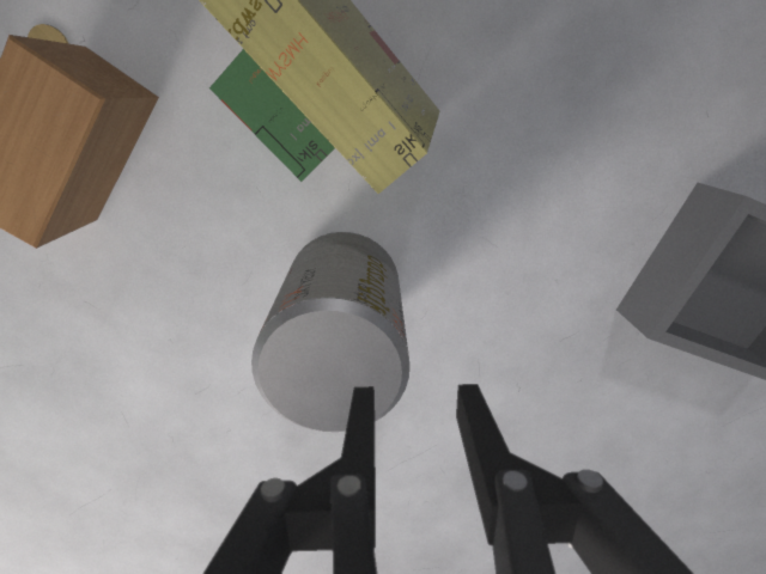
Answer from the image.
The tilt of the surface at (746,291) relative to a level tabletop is 0°.
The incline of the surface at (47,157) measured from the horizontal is 0°.
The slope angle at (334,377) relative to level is 0°.
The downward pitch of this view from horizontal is 67°.
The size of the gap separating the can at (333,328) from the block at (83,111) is 11.4 centimetres.
